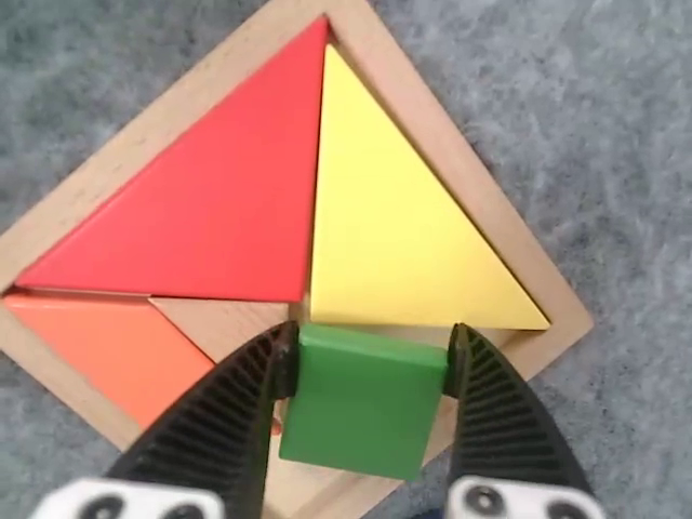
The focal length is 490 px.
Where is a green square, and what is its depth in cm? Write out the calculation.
Position in the image: (362, 406)
Endpoints: (295, 390), (434, 415)
Apparent size = sqrt((434 - 295)**2 + (415 - 390)**2) = 141 px
Real size ~ 3.4 cm
Depth = focal length * real size / apparent size = 490 * 3.4 / 141 = 11.8 cm
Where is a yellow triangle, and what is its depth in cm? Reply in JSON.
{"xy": [389, 239], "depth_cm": 12.6}
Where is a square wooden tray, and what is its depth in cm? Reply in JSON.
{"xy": [449, 162], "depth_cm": 12.6}
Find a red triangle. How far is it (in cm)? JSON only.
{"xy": [217, 207], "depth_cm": 11.8}
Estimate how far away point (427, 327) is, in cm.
13.9
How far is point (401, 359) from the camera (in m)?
0.12
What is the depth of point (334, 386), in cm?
11.8
